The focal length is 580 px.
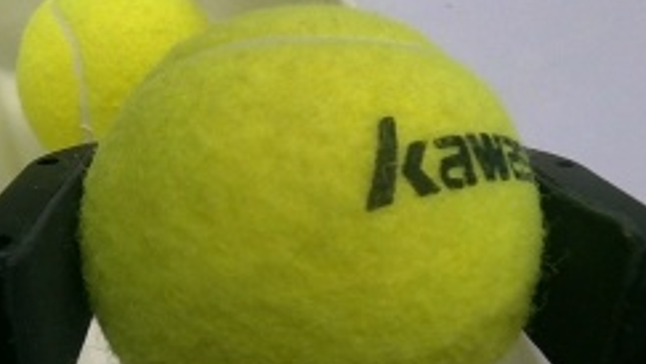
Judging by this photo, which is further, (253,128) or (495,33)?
(495,33)

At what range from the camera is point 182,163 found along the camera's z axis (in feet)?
0.233

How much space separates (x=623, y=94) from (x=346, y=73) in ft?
0.782

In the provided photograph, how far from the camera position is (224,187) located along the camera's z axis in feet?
0.228

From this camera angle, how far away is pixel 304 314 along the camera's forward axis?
68 mm

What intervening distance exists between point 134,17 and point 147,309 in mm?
110

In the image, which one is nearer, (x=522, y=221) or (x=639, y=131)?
(x=522, y=221)

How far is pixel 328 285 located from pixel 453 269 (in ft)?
0.051

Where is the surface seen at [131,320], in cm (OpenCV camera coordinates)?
(-2.6, 1.9, 7.4)

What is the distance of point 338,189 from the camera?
6.9 centimetres

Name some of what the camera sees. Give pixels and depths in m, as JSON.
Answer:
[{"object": "yellow tennis ball", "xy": [315, 227], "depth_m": 0.069}]

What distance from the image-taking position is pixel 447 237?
0.072 meters

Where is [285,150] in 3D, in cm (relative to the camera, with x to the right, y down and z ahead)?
(-0.5, -0.4, 7.0)

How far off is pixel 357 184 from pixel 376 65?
0.016 metres

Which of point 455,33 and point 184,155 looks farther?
point 455,33

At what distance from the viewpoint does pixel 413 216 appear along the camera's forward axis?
0.232ft

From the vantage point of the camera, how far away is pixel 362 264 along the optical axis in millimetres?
69

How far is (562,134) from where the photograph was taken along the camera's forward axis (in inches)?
10.06
